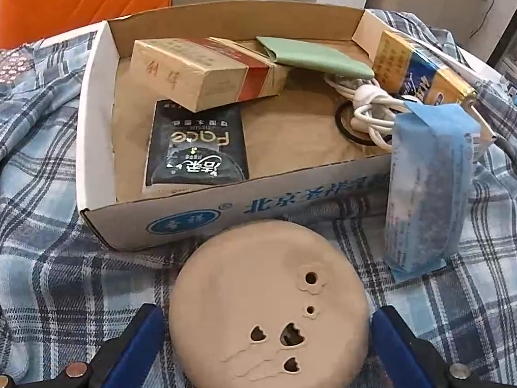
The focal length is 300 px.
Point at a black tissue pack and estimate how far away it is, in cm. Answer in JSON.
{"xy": [195, 148], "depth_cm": 13.5}
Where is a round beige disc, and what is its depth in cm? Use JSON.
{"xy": [269, 320], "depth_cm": 10.5}
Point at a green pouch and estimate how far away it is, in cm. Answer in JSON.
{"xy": [310, 55], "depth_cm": 17.9}
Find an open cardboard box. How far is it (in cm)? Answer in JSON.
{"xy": [187, 218], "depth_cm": 11.9}
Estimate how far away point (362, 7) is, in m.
0.983
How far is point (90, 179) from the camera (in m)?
0.106
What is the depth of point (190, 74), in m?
0.124
